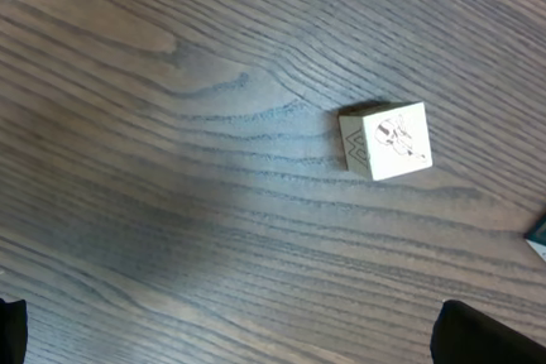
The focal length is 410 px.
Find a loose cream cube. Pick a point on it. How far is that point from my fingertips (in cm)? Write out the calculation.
Where the fingertips would meet: pixel (209, 323), depth ≈ 9.5 cm
Loose cream cube: pixel (386, 140), depth ≈ 18.8 cm
Ahead = object depth - fingertip depth = 18.8 - 9.5 = 9.3 cm
Right of the fingertips ≈ 8.0 cm
Down from the fingertips ≈ -5.1 cm
Distance = √(ahead² + right² + down²) = √(9.3² + 8.0² + (-5.1)²) = 13.3 cm
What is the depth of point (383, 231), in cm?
22.8
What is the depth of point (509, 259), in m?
0.238
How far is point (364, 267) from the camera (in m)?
0.230
